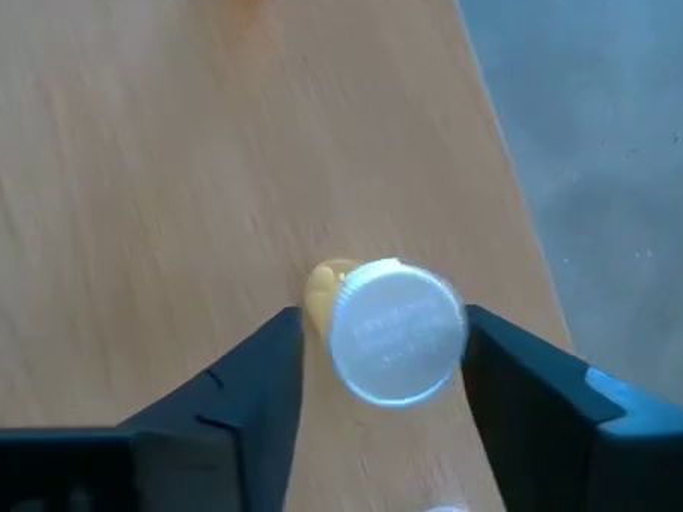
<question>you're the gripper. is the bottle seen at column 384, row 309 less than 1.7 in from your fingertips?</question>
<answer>yes</answer>
